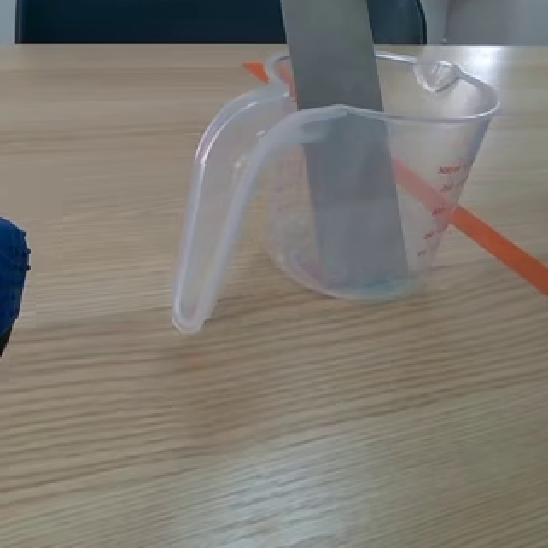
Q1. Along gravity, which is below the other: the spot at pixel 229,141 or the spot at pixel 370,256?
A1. The spot at pixel 370,256 is lower.

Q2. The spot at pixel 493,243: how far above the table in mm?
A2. Its height is 0 millimetres.

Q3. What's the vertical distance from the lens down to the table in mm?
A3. It's 157 millimetres up.

